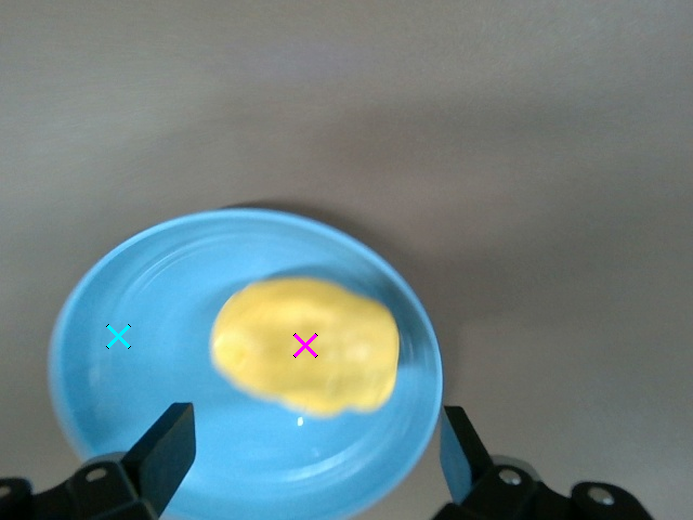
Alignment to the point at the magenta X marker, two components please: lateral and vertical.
0.8 cm left and 2.1 cm up, roughly.

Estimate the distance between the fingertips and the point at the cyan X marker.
Estimated at 12.6 cm.

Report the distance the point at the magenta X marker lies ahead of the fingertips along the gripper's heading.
2.2 cm ahead.

